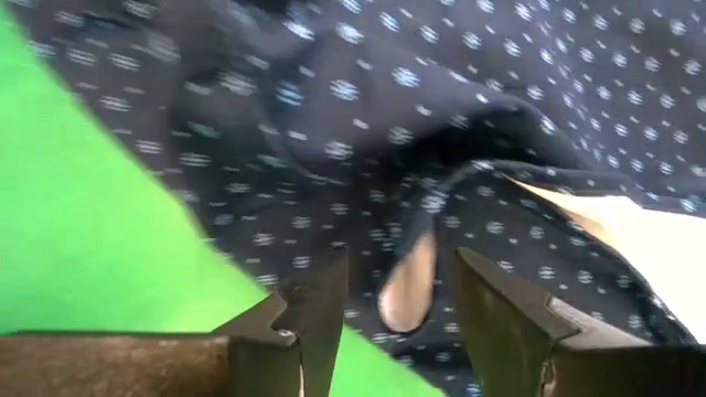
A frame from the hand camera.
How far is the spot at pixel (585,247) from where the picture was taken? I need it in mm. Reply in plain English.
That's 144 millimetres.
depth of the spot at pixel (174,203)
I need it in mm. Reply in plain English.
It's about 144 millimetres away.
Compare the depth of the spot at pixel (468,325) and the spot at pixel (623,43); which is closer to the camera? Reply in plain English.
The spot at pixel (468,325) is the nearer one.
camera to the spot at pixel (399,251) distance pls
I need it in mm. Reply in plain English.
It's 142 millimetres away.
